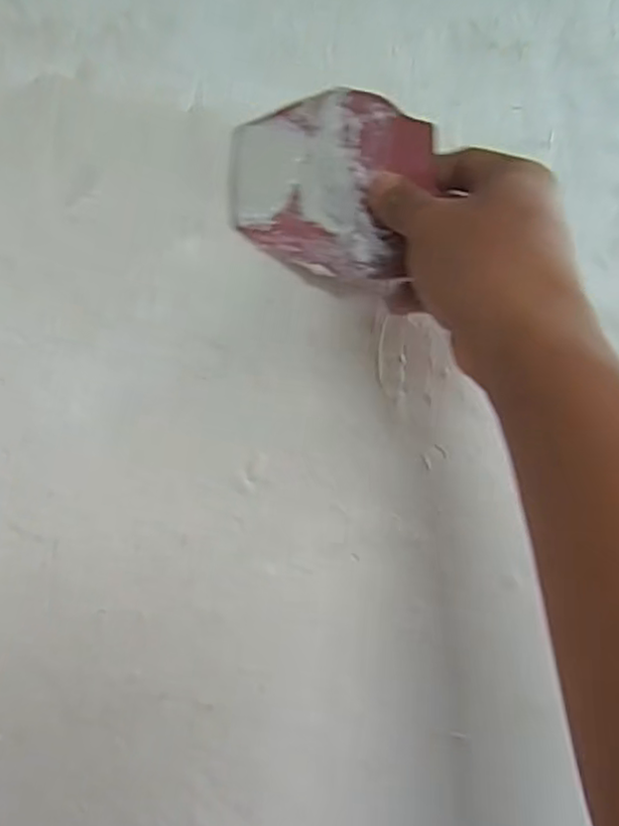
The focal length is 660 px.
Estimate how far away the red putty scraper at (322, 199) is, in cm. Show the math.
Endpoints: (229, 186), (434, 186)
Actual size ≈ 10.5 cm
Size in the image = 434 − 229 = 205 px
Depth = focal length × actual size ÷ size in the image = 660 × 10.5 ÷ 205 = 33.8 cm
